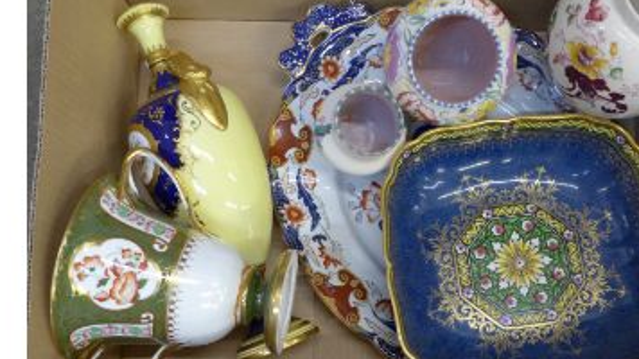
From where this photo was taken, how far away is the yellow and gold vase near (200, 142)? Use millimetres.
=> Depth: 746 millimetres.
